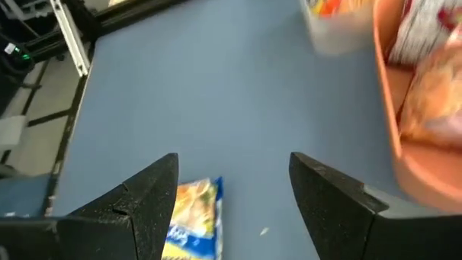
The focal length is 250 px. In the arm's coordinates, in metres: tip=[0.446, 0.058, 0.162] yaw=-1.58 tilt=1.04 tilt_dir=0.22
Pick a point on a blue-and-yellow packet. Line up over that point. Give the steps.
Blue-and-yellow packet: at (188, 217)
Where the gripper would land: (290, 238)
Gap right in the picture ~ -0.087 m
Gap up in the picture ~ 0.018 m
Picture right, in the arm's axes = (cos(yaw), sin(yaw)) = (cos(-1.58), sin(-1.58)) = (-0.009, -1.000)
Picture up, in the arm's axes = (-sin(yaw), cos(yaw)) = (1.000, -0.009)
Move = gap right * picture right + gap up * picture up = -0.087 * (-0.009, -1.000) + 0.018 * (1.000, -0.009) = (0.019, 0.087) m
Target = tip + move = (0.446, 0.058) + (0.019, 0.087) = (0.465, 0.145) m
Distance to move = sqrt(0.019**2 + 0.087**2) = 0.089 m
Already lined up (within 0.02 m)? 0.089 >= 0.02, so no
